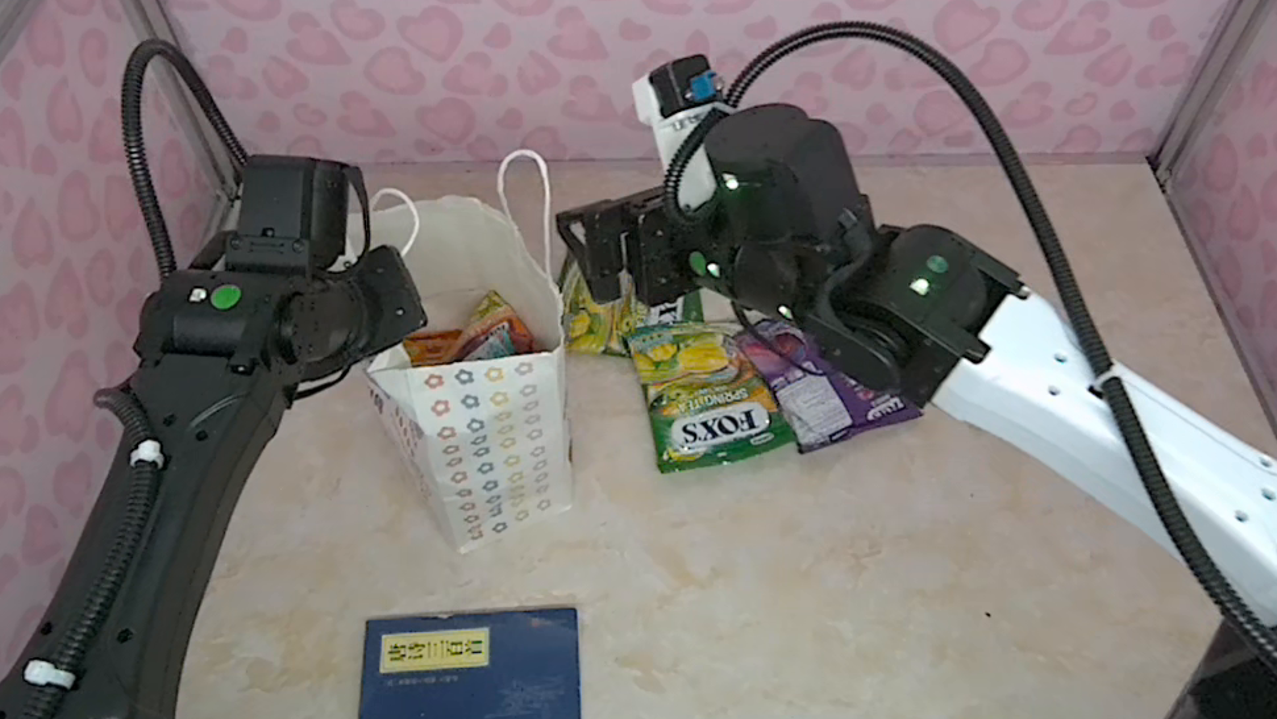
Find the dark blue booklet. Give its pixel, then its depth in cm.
(491, 676), 84.1 cm
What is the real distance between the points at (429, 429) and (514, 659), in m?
0.232
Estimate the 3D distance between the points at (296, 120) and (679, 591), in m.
0.727
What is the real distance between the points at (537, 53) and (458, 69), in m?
0.095
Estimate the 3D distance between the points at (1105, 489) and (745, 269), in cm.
21.2
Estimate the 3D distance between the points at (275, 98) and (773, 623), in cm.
81.5
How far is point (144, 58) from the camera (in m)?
0.566
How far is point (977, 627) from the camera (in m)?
0.874
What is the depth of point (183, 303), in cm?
51.4
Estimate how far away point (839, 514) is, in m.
0.944
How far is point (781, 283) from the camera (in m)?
0.539
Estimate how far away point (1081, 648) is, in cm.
86.3
